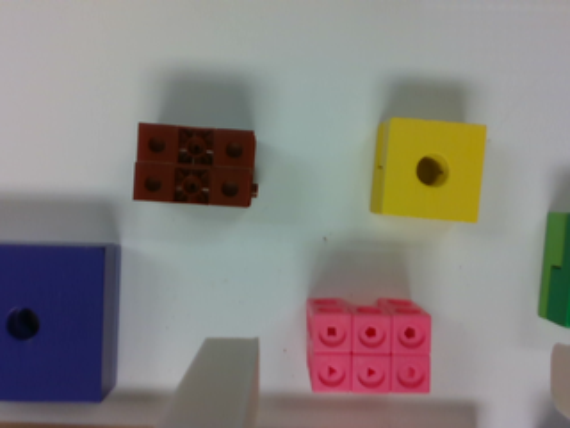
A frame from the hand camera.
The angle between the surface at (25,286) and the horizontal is 1 degree.
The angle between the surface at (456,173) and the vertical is 88 degrees.
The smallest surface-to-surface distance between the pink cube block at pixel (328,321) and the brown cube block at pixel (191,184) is 75 mm.
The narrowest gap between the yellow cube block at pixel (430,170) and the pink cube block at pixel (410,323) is 46 mm.
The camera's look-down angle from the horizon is 87 degrees.
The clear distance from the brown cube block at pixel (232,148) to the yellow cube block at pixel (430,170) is 66 mm.
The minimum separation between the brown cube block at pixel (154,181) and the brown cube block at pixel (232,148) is 20 mm.
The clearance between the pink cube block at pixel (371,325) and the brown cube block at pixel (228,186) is 75 mm.
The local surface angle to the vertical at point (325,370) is 86 degrees.
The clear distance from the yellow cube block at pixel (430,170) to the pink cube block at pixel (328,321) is 51 mm.
